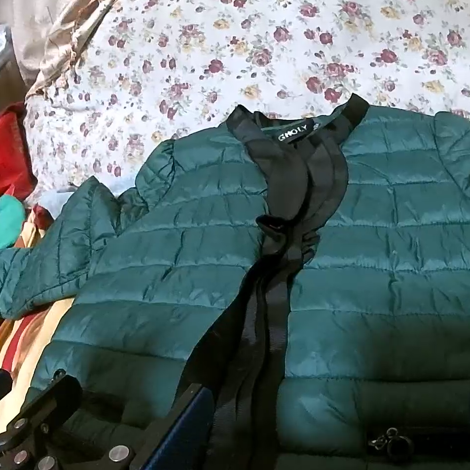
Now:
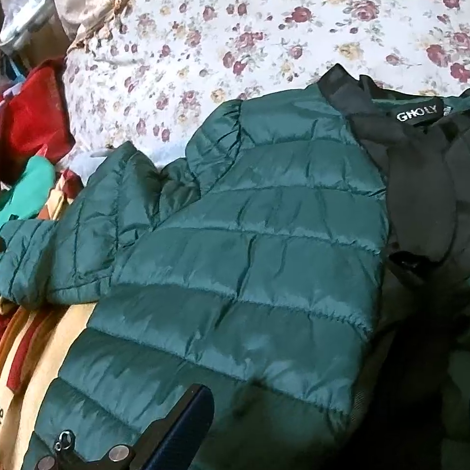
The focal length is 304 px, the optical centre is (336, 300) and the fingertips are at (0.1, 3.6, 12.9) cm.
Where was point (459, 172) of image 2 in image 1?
[318, 167]
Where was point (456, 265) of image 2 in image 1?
[309, 223]
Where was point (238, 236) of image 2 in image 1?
[175, 231]
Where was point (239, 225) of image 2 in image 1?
[175, 225]
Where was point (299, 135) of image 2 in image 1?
[213, 161]
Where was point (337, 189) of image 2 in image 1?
[237, 193]
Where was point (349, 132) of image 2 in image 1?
[246, 154]
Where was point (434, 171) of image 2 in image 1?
[298, 171]
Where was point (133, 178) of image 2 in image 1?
[100, 202]
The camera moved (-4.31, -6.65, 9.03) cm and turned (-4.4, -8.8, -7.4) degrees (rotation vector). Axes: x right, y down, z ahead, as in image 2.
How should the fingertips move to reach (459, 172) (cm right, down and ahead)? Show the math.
Same point in image 1: (318, 167)
Lens distortion: too large to triangulate
Estimated depth ≈ 18.5 cm
Right of the camera ≈ 8.5 cm
Down from the camera ≈ -8.9 cm
Offset = (right, down, depth) - fingertips = (8.5, -8.9, 18.5) - (0.1, 3.6, 12.9) = (8.4, -12.5, 5.6) cm
Between the fingers? no
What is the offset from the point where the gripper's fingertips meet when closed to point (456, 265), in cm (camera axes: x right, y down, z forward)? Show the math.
Same point in image 1: (309, 223)
Lens distortion: too large to triangulate
Estimated depth ≈ 16.0 cm
Right of the camera ≈ 6.7 cm
Down from the camera ≈ -2.0 cm
Offset = (right, down, depth) - fingertips = (6.7, -2.0, 16.0) - (0.1, 3.6, 12.9) = (6.6, -5.6, 3.1) cm
Between the fingers? no
